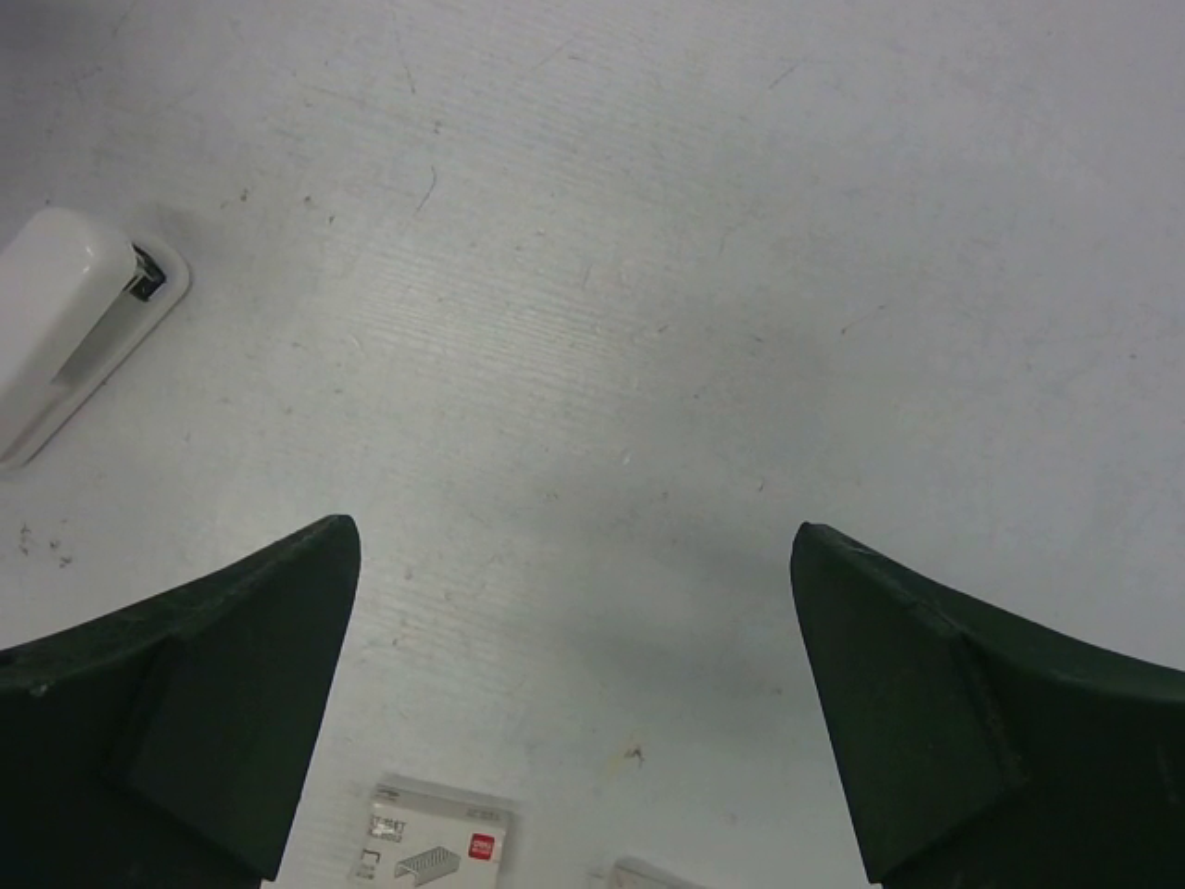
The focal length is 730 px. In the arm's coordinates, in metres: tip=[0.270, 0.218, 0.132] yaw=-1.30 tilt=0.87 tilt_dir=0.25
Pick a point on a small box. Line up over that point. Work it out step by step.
Small box: at (434, 841)
Going straight down, the gripper lands at: (570, 491)
Error right in the picture ≈ -0.049 m
Error up in the picture ≈ -0.128 m
Picture right, in the arm's axes = (cos(yaw), sin(yaw)) = (cos(-1.30), sin(-1.30)) = (0.267, -0.964)
Picture up, in the arm's axes = (-sin(yaw), cos(yaw)) = (0.964, 0.267)
Move = error right × picture right + error up × picture up = -0.049 × (0.267, -0.964) + (-0.128) × (0.964, 0.267) = (-0.136, 0.013) m
New position = tip + move = (0.270, 0.218) + (-0.136, 0.013) = (0.134, 0.231) m
Length of the move = √((-0.136)² + 0.013²) = 0.137 m
Already lined up (within 0.02 m)? 0.137 ≥ 0.02, so no
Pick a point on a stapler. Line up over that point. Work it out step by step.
Stapler: at (84, 287)
Going straight down, the gripper lands at: (570, 491)
Error right in the picture ≈ -0.153 m
Error up in the picture ≈ 0.066 m
Picture right, in the arm's axes = (cos(yaw), sin(yaw)) = (cos(-1.30), sin(-1.30)) = (0.267, -0.964)
Picture up, in the arm's axes = (-sin(yaw), cos(yaw)) = (0.964, 0.267)
Move = error right × picture right + error up × picture up = -0.153 × (0.267, -0.964) + 0.066 × (0.964, 0.267) = (0.023, 0.165) m
New position = tip + move = (0.270, 0.218) + (0.023, 0.165) = (0.293, 0.383) m
Length of the move = √(0.023² + 0.165²) = 0.167 m
Already lined up (within 0.02 m)? 0.167 ≥ 0.02, so no
